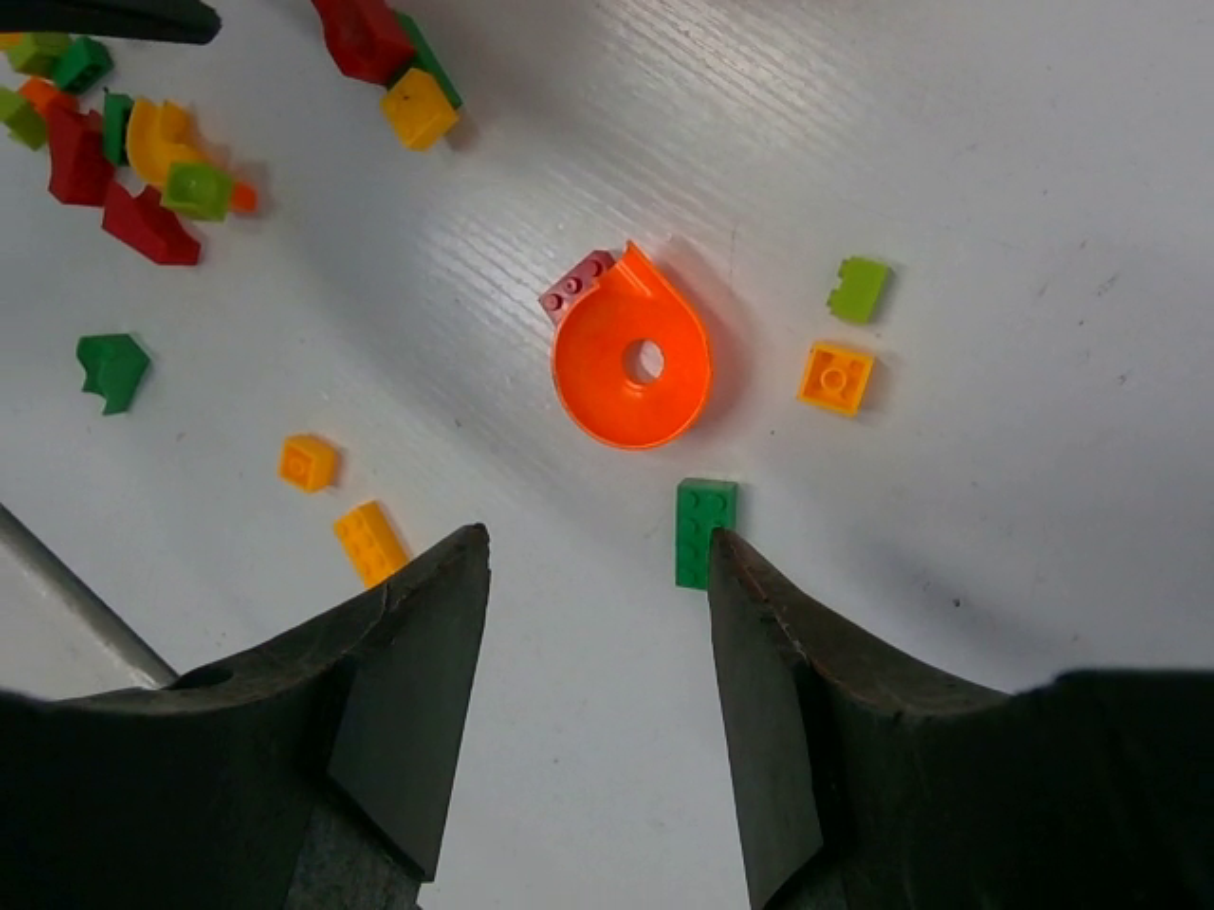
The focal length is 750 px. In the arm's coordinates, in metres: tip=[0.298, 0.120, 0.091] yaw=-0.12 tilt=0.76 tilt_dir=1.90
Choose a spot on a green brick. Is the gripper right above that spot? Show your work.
Green brick: at (706, 503)
Going straight down, the gripper lands at: (709, 461)
Offset right in the image ≈ 0.002 m
Offset up in the image ≈ -0.011 m
Image right, in the arm's axes = (cos(yaw), sin(yaw)) = (cos(-0.12), sin(-0.12)) = (0.993, -0.120)
Image up, in the arm's axes = (-sin(yaw), cos(yaw)) = (0.120, 0.993)
Move = offset right × image right + offset up × image up = 0.002 × (0.993, -0.120) + (-0.011) × (0.120, 0.993) = (0.001, -0.011) m
New position = tip + move = (0.298, 0.120) + (0.001, -0.011) = (0.299, 0.109) m
Length of the move = √(0.001² + (-0.011)²) = 0.011 m
Lined up (within 0.02 m)? 0.011 < 0.02, so yes
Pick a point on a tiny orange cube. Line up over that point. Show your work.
Tiny orange cube: at (831, 383)
Going straight down, the gripper lands at: (709, 461)
Offset right in the image ≈ 0.035 m
Offset up in the image ≈ 0.025 m
Image right, in the arm's axes = (cos(yaw), sin(yaw)) = (cos(-0.12), sin(-0.12)) = (0.993, -0.120)
Image up, in the arm's axes = (-sin(yaw), cos(yaw)) = (0.120, 0.993)
Move = offset right × image right + offset up × image up = 0.035 × (0.993, -0.120) + 0.025 × (0.120, 0.993) = (0.038, 0.021) m
New position = tip + move = (0.298, 0.120) + (0.038, 0.021) = (0.336, 0.141) m
Length of the move = √(0.038² + 0.021²) = 0.043 m
Lined up already (within 0.02 m)? 0.043 ≥ 0.02, so no
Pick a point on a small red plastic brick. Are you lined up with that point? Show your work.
Small red plastic brick: at (148, 228)
Going straight down, the gripper lands at: (709, 461)
Offset right in the image ≈ -0.206 m
Offset up in the image ≈ 0.073 m
Image right, in the arm's axes = (cos(yaw), sin(yaw)) = (cos(-0.12), sin(-0.12)) = (0.993, -0.120)
Image up, in the arm's axes = (-sin(yaw), cos(yaw)) = (0.120, 0.993)
Move = offset right × image right + offset up × image up = -0.206 × (0.993, -0.120) + 0.073 × (0.120, 0.993) = (-0.196, 0.097) m
New position = tip + move = (0.298, 0.120) + (-0.196, 0.097) = (0.102, 0.217) m
Length of the move = √((-0.196)² + 0.097²) = 0.219 m
Lined up (within 0.02 m)? 0.219 ≥ 0.02, so no
